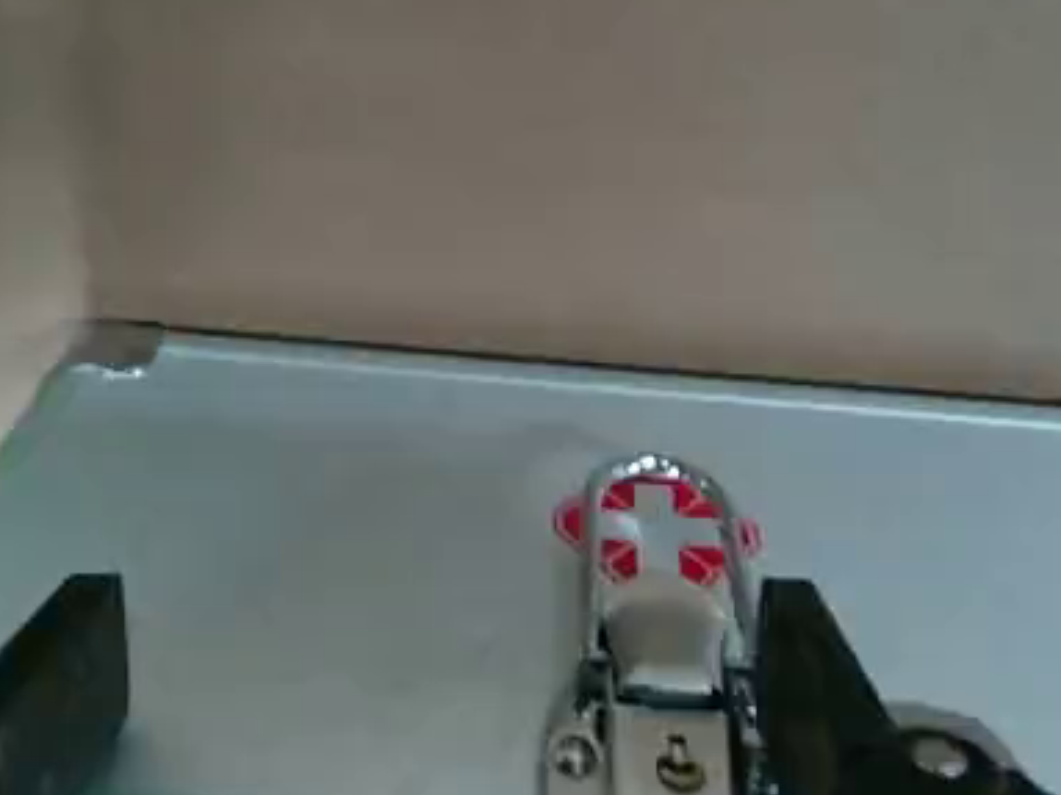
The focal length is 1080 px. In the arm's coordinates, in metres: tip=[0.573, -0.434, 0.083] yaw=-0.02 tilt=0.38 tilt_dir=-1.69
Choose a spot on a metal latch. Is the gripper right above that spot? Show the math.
Metal latch: at (652, 743)
Spot straight below the gripper: (489, 286)
Gap right in the picture ≈ 0.029 m
Gap up in the picture ≈ -0.003 m
Picture right, in the arm's axes = (cos(yaw), sin(yaw)) = (cos(-0.02), sin(-0.02)) = (1.000, -0.020)
Picture up, in the arm's axes = (-sin(yaw), cos(yaw)) = (0.020, 1.000)
Move = gap right × picture right + gap up × picture up = 0.029 × (1.000, -0.020) + (-0.003) × (0.020, 1.000) = (0.029, -0.004) m
Goal = tip + move = (0.573, -0.434) + (0.029, -0.004) = (0.602, -0.438) m
Length of the move = √(0.029² + (-0.004)²) = 0.029 m
Lined up (within 0.02 m)? 0.029 ≥ 0.02, so no
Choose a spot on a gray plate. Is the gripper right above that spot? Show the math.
Gray plate: at (319, 519)
Spot straight below the gripper: (489, 286)
Gap right in the picture ≈ -0.026 m
Gap up in the picture ≈ -0.012 m
Picture right, in the arm's axes = (cos(yaw), sin(yaw)) = (cos(-0.02), sin(-0.02)) = (1.000, -0.020)
Picture up, in the arm's axes = (-sin(yaw), cos(yaw)) = (0.020, 1.000)
Move = gap right × picture right + gap up × picture up = -0.026 × (1.000, -0.020) + (-0.012) × (0.020, 1.000) = (-0.026, -0.011) m
Goal = tip + move = (0.573, -0.434) + (-0.026, -0.011) = (0.547, -0.445) m
Length of the move = √((-0.026)² + (-0.011)²) = 0.028 m
Lined up (within 0.02 m)? 0.028 ≥ 0.02, so no
